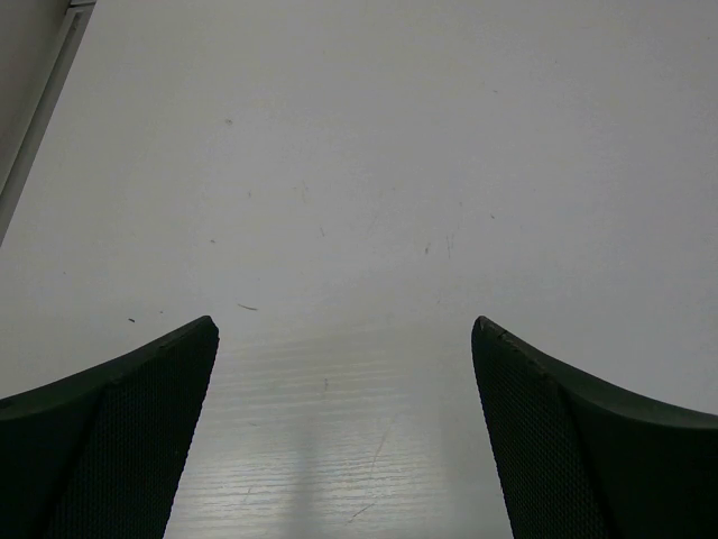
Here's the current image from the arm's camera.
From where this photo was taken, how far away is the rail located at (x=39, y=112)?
40.9 centimetres
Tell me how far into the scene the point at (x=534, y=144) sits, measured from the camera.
31.5 centimetres
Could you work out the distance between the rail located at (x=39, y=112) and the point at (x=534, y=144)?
44.0 centimetres
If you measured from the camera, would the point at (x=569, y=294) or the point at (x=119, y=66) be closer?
the point at (x=569, y=294)
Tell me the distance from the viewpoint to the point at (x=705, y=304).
24.4 centimetres
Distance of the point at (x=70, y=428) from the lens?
7.4 centimetres
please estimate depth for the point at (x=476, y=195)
29.5 centimetres
